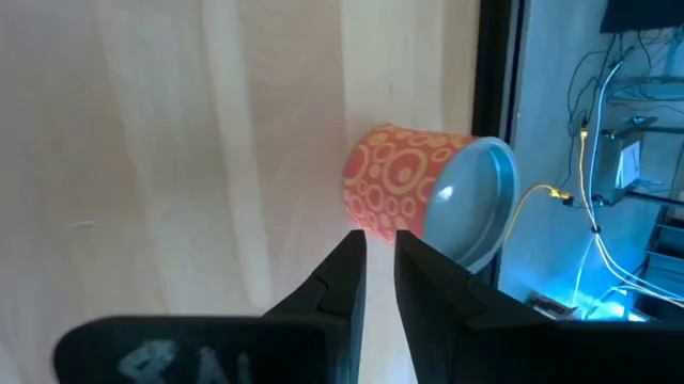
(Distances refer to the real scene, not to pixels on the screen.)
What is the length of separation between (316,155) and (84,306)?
107 mm

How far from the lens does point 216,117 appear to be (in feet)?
0.434

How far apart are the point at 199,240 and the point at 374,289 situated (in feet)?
0.363

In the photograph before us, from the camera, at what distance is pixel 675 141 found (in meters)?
2.771

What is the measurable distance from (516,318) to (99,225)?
0.130 m

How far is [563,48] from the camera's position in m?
1.879

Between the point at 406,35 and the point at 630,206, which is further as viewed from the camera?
the point at 630,206

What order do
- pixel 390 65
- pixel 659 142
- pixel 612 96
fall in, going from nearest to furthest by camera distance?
pixel 390 65 < pixel 612 96 < pixel 659 142

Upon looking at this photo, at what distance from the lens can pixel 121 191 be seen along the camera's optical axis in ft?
0.394

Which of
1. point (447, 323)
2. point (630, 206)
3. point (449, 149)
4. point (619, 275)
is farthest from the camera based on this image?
point (619, 275)

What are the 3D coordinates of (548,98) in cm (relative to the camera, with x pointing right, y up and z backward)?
(116.2, 51.7, -191.4)

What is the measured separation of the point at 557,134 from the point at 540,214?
510 mm

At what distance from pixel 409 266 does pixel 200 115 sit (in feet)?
0.313

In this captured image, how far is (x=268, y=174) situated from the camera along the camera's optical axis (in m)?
0.150

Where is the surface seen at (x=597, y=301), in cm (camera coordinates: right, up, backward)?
(234.6, -101.5, -311.6)

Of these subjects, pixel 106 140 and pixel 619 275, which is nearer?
pixel 106 140

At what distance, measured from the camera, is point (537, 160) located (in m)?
2.002

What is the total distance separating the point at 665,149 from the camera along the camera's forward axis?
8.888ft

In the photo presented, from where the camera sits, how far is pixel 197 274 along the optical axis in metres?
0.143

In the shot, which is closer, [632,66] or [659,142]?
[632,66]

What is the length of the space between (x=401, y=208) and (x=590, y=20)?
2.513 m

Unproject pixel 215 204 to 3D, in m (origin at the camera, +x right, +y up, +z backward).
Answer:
(-0.052, -0.006, -0.140)

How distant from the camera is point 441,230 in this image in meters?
0.142
